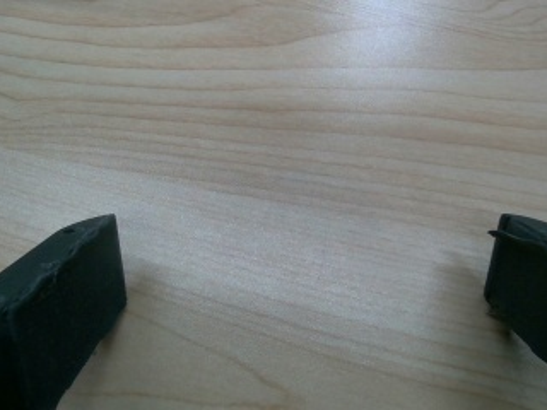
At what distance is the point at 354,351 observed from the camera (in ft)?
0.298

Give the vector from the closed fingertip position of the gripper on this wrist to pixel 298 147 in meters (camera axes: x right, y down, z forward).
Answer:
(-0.001, -0.025, 0.006)

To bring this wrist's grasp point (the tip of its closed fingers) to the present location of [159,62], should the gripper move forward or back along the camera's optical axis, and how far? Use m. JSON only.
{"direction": "forward", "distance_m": 0.023}

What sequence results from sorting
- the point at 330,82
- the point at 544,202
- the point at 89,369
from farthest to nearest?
the point at 330,82 → the point at 544,202 → the point at 89,369

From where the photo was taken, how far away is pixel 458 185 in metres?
0.112

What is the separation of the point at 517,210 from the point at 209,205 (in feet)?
0.297

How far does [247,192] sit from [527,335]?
76mm

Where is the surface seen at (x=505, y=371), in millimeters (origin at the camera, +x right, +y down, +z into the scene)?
(56, 40, 89)

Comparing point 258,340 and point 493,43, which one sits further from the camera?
point 493,43

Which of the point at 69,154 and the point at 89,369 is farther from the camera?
the point at 69,154

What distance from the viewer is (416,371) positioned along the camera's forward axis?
0.089m

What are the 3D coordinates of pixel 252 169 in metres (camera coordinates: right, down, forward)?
(-0.007, -0.011, 0.115)

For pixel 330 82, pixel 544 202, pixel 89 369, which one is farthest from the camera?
pixel 330 82

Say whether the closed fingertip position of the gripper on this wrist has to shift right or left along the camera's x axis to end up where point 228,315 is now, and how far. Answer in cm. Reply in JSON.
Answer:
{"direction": "left", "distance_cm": 2.0}

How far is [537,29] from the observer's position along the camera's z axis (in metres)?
0.144

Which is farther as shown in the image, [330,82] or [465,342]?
[330,82]

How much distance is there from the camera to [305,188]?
0.112 m

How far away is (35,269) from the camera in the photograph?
62 millimetres

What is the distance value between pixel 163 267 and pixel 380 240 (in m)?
0.060

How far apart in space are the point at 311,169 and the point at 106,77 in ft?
0.269

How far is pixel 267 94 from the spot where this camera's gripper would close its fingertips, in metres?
0.049

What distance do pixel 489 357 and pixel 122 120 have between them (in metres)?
0.127

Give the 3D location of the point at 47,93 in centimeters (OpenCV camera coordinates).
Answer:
(-8.0, -4.0, 13.0)

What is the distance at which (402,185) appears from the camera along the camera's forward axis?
112 millimetres

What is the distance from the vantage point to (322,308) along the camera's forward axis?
9.6cm

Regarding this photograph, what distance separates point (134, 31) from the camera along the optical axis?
14.3 centimetres

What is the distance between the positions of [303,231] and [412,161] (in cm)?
4.2
